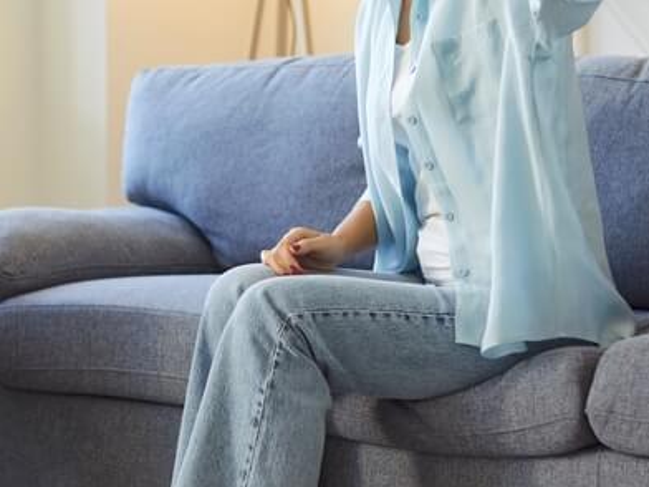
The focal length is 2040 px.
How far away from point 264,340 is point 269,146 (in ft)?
2.76

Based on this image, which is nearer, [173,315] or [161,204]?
[173,315]

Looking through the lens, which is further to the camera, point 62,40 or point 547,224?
point 62,40

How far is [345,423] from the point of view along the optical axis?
2590 mm

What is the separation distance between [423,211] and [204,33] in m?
2.40

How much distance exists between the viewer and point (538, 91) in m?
2.44

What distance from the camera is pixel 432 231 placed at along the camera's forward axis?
2.59 m

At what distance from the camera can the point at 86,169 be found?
4.68m

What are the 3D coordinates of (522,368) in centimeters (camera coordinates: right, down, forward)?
(24, 15, 247)

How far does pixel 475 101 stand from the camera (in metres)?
2.49

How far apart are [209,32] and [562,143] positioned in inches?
101

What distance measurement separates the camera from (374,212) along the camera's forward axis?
2694 mm

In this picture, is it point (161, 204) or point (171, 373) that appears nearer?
point (171, 373)

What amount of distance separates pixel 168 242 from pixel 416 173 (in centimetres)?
77

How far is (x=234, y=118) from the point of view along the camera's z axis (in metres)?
3.30

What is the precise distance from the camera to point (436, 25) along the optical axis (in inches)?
98.7

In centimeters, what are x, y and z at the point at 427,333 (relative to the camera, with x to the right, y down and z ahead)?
(12, 11, 245)

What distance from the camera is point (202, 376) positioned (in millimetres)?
2558

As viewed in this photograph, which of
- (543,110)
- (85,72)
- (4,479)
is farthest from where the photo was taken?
(85,72)

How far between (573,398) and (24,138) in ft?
8.31

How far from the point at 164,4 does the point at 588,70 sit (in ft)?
6.50

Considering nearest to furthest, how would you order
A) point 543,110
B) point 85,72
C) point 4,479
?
point 543,110 < point 4,479 < point 85,72

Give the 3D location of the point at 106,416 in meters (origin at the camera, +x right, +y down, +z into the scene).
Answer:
(-0.31, 0.24, 2.87)
